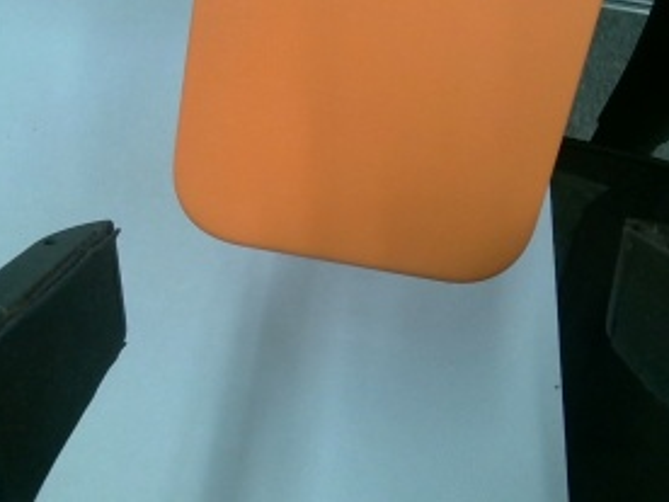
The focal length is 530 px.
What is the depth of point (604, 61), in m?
1.081
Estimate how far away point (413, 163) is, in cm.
10.4
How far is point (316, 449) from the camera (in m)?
0.156
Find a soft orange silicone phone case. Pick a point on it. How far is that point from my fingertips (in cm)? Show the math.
Where the fingertips would meet: pixel (355, 246), depth ≈ 11.4 cm
Soft orange silicone phone case: pixel (391, 37), depth ≈ 9.8 cm
Ahead = object depth - fingertip depth = 9.8 - 11.4 = -1.6 cm
Right of the fingertips ≈ 0.5 cm
Down from the fingertips ≈ -4.0 cm
Total distance = sqrt(ahead^2 + right^2 + down^2) = sqrt((-1.6)^2 + 0.5^2 + (-4.0)^2) = 4.3 cm
